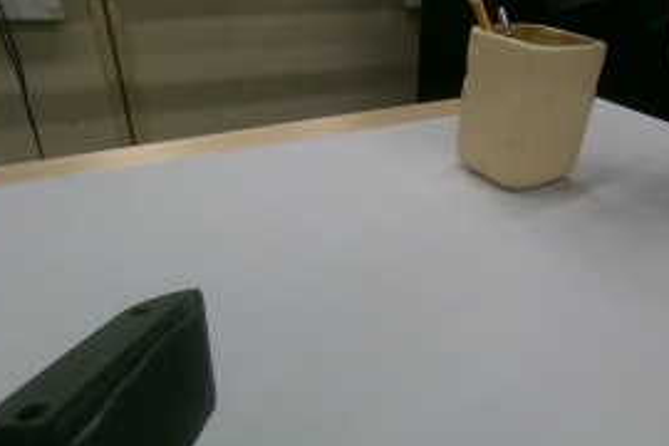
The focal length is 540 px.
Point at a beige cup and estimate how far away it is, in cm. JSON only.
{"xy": [533, 70], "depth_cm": 37.1}
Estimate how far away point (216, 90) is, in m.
1.497
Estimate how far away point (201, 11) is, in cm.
138.0
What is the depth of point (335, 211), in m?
0.375
